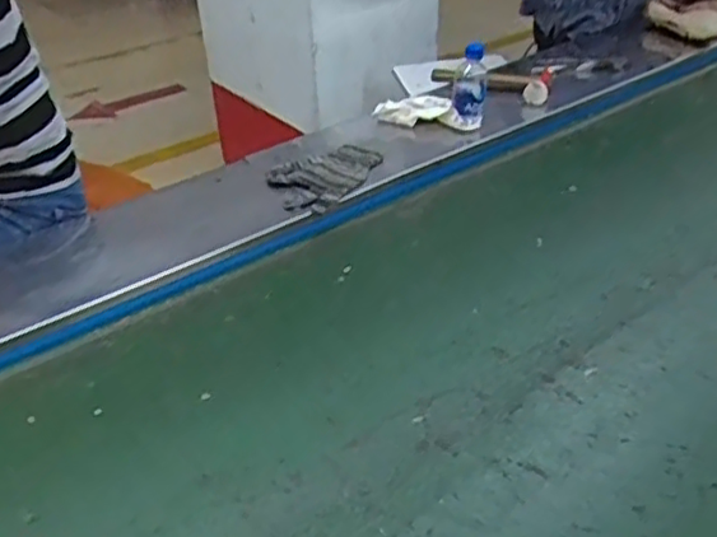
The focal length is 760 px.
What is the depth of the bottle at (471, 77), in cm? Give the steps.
Edges: (474, 41), (467, 123)
True span ≈ 14.0 cm
Span in the image = √((474 - 467)² + (123 - 41)²) = 82 px
Depth = focal length × true span / span in the image = 760 × 14.0 / 82 = 129.8 cm
